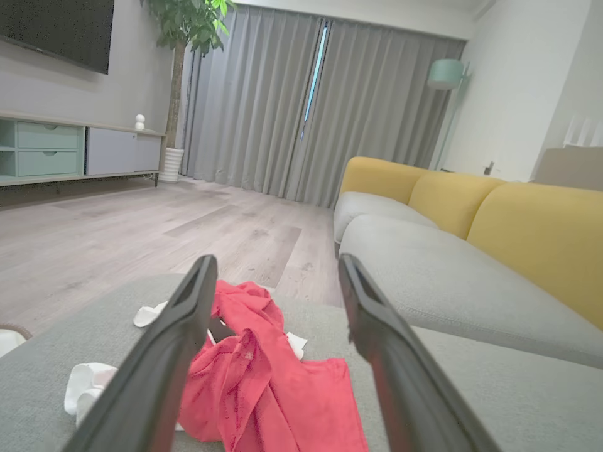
[INFO] depth difference (the surface at column 232, row 131 farther than the surface at column 558, row 76): 1.93 meters
[INFO] Euclidean distance the garment at column 262, row 377 to the surface at column 558, row 76: 2.26 meters
[INFO] closer to viewer the surface at column 206, row 172 vs the garment at column 262, row 377: The garment at column 262, row 377
[INFO] the surface at column 379, row 26 distance from viewpoint: 3.34 meters
[INFO] d(the surface at column 26, row 204, the surface at column 379, row 26): 3.54 meters
[INFO] direct distance the surface at column 504, row 50–the surface at column 206, row 172: 3.09 meters
[INFO] depth at the surface at column 504, row 50: 2.45 meters
